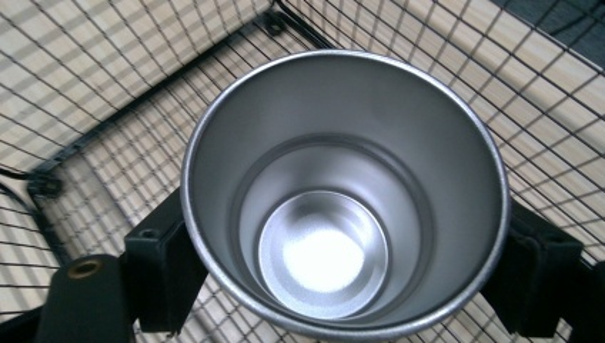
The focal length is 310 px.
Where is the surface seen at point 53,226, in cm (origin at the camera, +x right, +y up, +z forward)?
(-14.5, -3.2, 18.0)

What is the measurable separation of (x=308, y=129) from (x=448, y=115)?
42 mm

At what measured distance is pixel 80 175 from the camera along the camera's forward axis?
0.190 m

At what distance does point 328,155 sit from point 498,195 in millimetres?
57

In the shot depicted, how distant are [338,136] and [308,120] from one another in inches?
0.48

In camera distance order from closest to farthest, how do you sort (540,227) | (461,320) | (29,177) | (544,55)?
1. (540,227)
2. (461,320)
3. (29,177)
4. (544,55)

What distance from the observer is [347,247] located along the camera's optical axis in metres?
0.119

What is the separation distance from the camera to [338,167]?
0.374 feet

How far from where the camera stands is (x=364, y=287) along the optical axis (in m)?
0.107

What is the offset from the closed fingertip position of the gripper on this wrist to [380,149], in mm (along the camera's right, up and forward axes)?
(17, 14, -11)

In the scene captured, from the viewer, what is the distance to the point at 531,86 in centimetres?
20.4

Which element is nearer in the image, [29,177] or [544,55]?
[29,177]

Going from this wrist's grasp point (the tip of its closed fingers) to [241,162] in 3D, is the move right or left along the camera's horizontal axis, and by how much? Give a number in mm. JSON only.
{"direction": "left", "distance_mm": 27}

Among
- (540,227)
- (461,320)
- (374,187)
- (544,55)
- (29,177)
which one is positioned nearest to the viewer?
(540,227)

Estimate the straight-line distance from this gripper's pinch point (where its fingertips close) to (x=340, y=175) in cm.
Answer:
0.8

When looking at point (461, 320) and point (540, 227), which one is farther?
point (461, 320)

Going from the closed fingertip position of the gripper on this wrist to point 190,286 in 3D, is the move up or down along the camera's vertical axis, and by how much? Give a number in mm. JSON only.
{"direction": "down", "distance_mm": 21}

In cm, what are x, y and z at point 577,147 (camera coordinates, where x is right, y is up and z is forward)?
(16.9, 1.4, 18.9)

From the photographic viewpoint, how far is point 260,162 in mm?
99

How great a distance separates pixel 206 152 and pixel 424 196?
6.4 cm

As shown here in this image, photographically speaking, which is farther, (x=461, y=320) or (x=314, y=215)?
(x=461, y=320)

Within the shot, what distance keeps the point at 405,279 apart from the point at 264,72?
0.074 m

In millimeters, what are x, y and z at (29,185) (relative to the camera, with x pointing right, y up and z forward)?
(-164, -8, 185)

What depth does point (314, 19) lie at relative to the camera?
22.4cm

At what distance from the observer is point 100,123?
202 mm

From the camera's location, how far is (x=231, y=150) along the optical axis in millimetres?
85

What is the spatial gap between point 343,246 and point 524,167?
14.0cm
